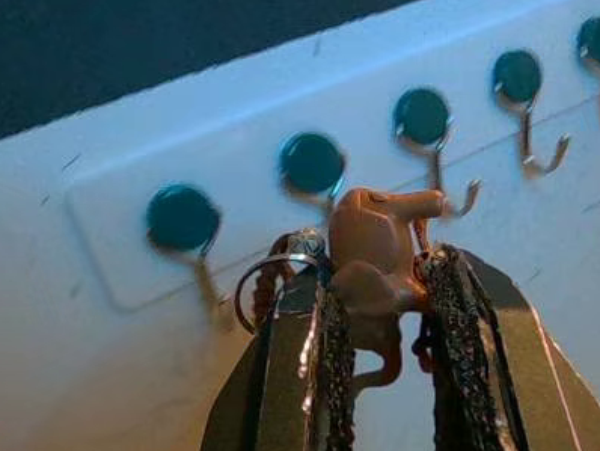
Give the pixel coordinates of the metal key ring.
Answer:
(270,282)

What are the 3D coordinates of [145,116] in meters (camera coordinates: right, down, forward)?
(-0.039, -0.028, 0.157)

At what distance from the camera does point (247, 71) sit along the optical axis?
16.4cm

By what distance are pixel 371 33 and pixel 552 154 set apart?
0.273 ft

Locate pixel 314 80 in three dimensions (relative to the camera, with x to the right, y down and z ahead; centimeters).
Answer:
(0.4, -4.1, 17.4)

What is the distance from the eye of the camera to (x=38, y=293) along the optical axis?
6.23 inches

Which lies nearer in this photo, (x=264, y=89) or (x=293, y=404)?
(x=293, y=404)

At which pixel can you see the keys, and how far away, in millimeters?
[370, 251], 105 millimeters

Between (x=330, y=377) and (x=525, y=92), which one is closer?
(x=330, y=377)

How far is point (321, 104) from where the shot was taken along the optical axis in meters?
0.18

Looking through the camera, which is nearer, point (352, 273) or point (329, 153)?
point (352, 273)

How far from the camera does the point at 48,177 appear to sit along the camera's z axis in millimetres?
153

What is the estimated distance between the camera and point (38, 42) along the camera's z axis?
0.477 feet

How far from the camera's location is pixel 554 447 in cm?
6.6

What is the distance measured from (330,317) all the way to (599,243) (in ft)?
0.58

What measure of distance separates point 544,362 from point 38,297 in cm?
12.7

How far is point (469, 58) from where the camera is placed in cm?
19.0

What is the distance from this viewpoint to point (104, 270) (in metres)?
0.16

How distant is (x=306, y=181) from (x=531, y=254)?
95 mm
